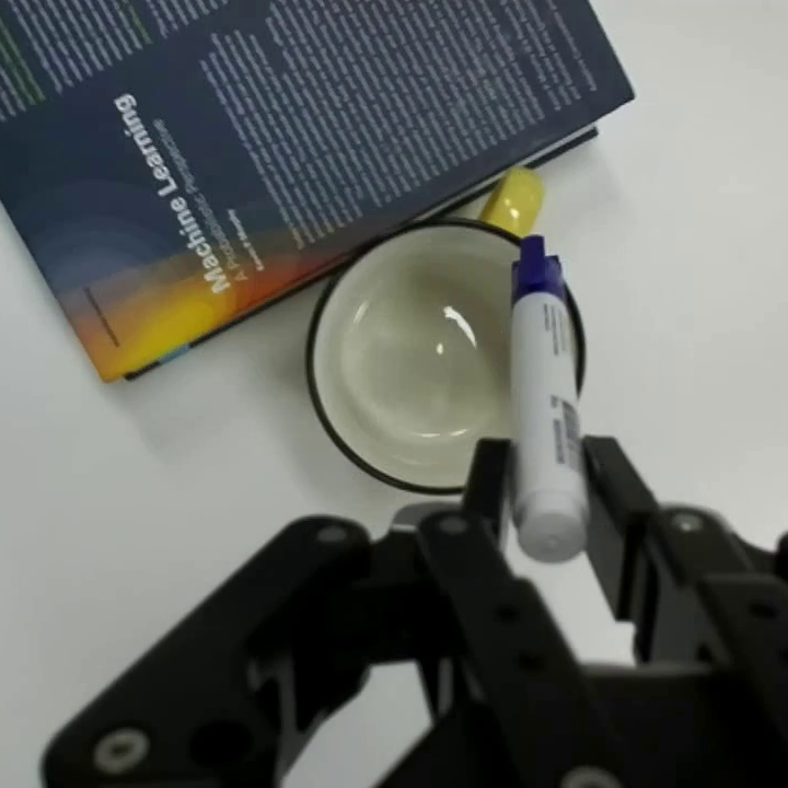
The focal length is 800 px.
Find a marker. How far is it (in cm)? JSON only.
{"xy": [549, 479], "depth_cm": 15.0}
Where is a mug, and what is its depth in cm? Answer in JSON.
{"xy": [408, 329], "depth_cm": 35.8}
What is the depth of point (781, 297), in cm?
36.7
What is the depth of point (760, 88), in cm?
36.0
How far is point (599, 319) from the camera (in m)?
0.364
